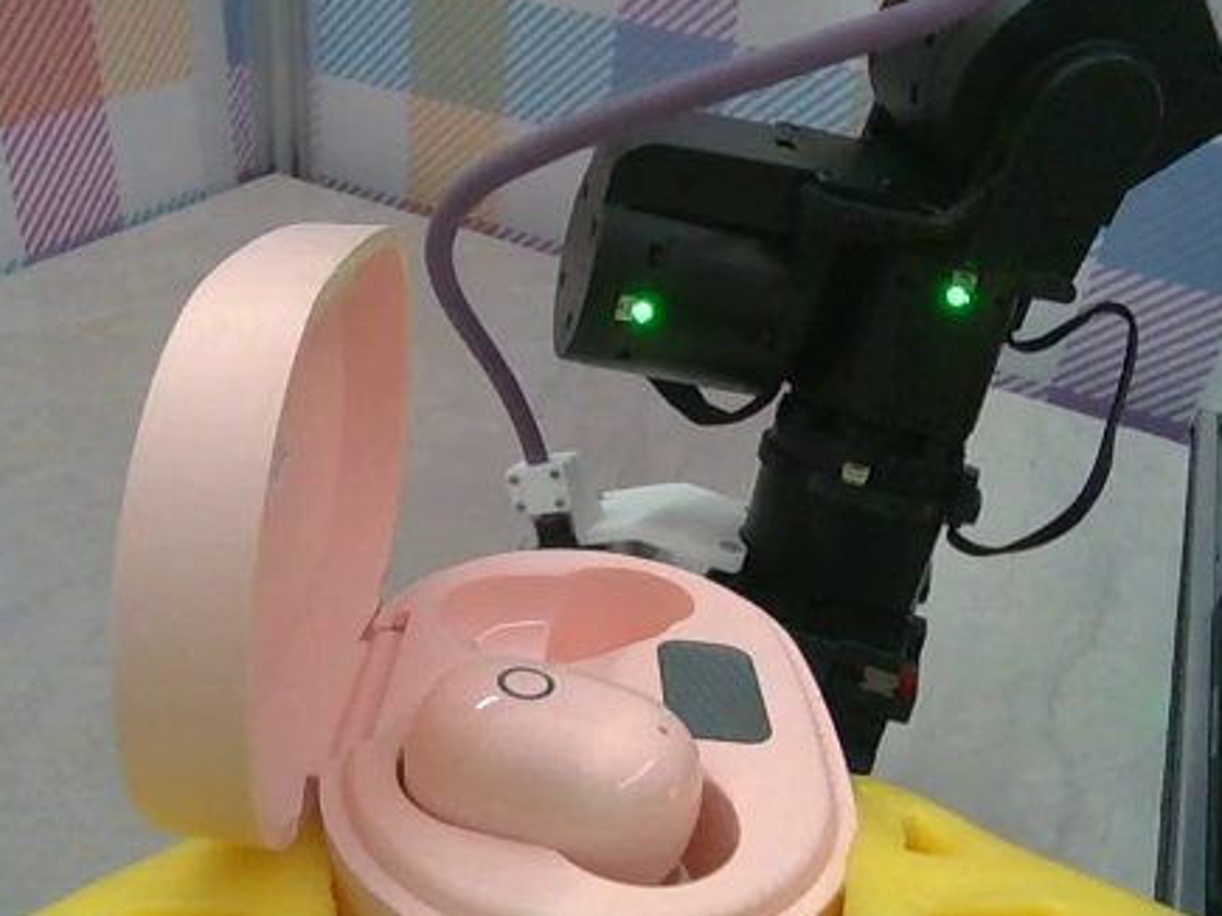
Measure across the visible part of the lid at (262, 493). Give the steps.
Actual span ≈ 3.9 cm
Endpoints: (201, 831), (312, 223)
Span in pixels = √((312 − 201)² + (831 − 223)²) = 618 px
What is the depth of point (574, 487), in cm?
34.0
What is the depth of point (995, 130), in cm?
25.8
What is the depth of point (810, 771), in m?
0.08
